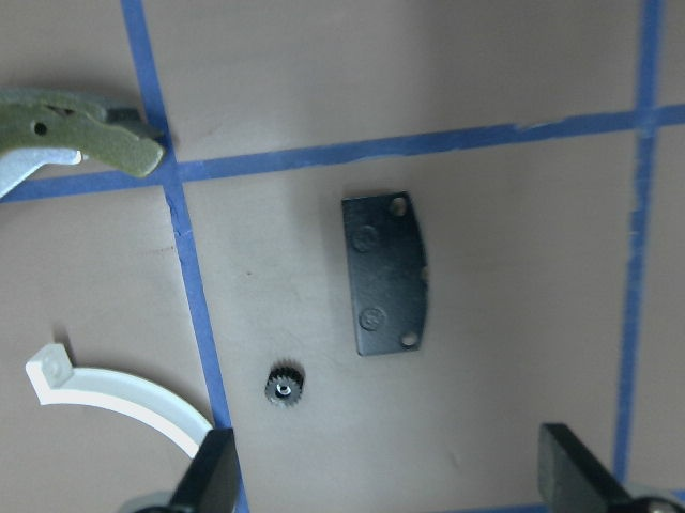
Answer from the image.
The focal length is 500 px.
For alignment with the gear, would you move the gripper left or right?
Answer: Pretty sure it's left.
Tool tip moves 30 cm along its heading. Still short of the gear afterwards? Yes or no?
Answer: no
